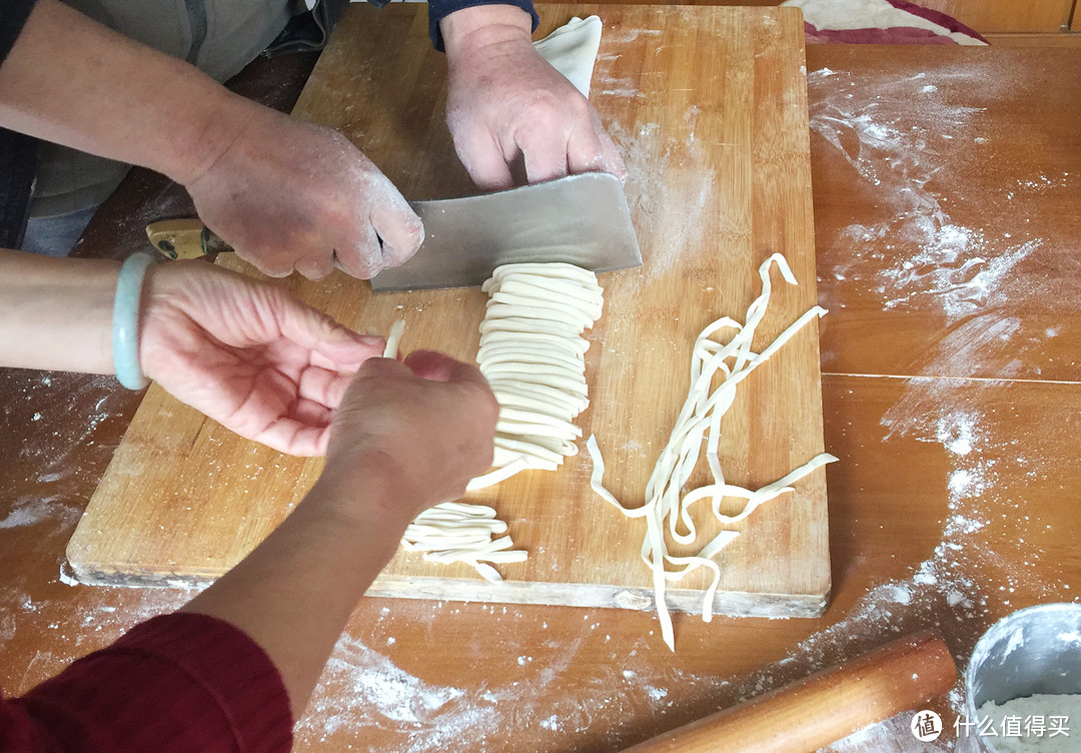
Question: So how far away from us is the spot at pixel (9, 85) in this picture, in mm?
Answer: Somewhere near 727 millimeters.

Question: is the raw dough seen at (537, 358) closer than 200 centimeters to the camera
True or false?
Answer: true

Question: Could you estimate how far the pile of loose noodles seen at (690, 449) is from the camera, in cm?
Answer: Roughly 75.1 centimeters.

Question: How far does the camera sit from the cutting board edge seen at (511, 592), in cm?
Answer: Its depth is about 72.2 centimeters.

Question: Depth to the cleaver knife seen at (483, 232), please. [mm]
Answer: About 822 millimeters.

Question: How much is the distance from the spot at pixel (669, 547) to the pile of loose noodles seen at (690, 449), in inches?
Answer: Estimated: 2.4 inches.

